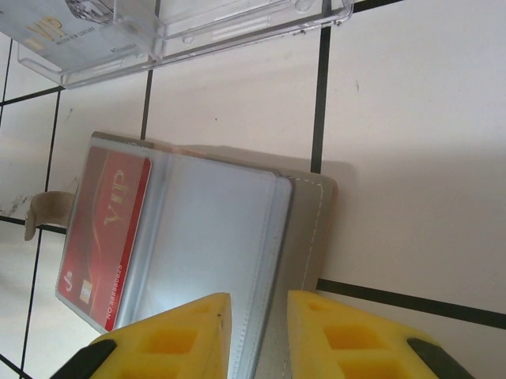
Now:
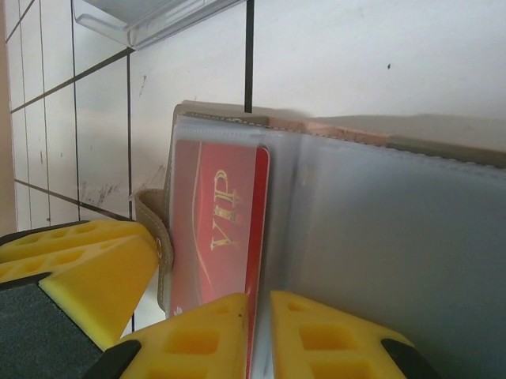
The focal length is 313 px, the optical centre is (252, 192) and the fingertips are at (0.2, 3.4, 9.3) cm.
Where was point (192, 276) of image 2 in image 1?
[86, 246]
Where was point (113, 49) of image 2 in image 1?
[46, 85]
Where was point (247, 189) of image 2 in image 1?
[135, 183]
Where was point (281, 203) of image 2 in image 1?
[155, 194]
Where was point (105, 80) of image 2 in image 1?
[35, 108]
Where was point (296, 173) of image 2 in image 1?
[164, 175]
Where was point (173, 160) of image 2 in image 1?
[85, 162]
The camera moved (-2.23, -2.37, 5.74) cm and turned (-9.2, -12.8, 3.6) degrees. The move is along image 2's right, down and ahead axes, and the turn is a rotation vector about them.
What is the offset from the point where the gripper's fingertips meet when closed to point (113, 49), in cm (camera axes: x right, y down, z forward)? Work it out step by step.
In image 1: (46, 85)
Lens distortion: small
Without the rotation = (46, 85) rotated by (9.2, 12.8, -3.6) degrees = (118, 52)
Disparity in x = 118 - 113 = 5 px, too small to triangulate
Depth ~ 19.2 cm
Right of the camera = (x - centre x) * depth / focal length = (113 - 252) * 19.2 / 313 = -8.5 cm
Down from the camera = (y - centre y) * depth / focal length = (49 - 192) * 19.2 / 313 = -8.8 cm
From the fingertips = (right, down, depth) - fingertips = (-8.5, -8.8, 19.2) - (0.2, 3.4, 9.3) = (-8.7, -12.2, 9.9) cm
If I closed now, would that point be between the fingertips? no
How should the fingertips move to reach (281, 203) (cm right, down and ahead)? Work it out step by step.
In image 1: (155, 194)
Lens distortion: small
Without the rotation = (155, 194) rotated by (9.2, 12.8, -3.6) degrees = (226, 148)
Disparity in x = 226 - 281 = -55 px
Pixels from centre = 226 - 252 = -26 px
Depth = (focal length * move right - pixels from centre * move ahead) / disparity = (313 * (-2.23) - (-26) * 5.74) / (-55) = (-697.99 - (-149.24)) / (-55) = -548.75 / (-55) = 10.0 cm
Right of the camera = (x - centre x) * depth / focal length = (281 - 252) * 10.0 / 313 = 0.9 cm
Down from the camera = (y - centre y) * depth / focal length = (203 - 192) * 10.0 / 313 = 0.4 cm
From the fingertips = (right, down, depth) - fingertips = (0.9, 0.4, 10.0) - (0.2, 3.4, 9.3) = (0.7, -3.0, 0.7) cm
If I closed now, would that point be between the fingertips? no
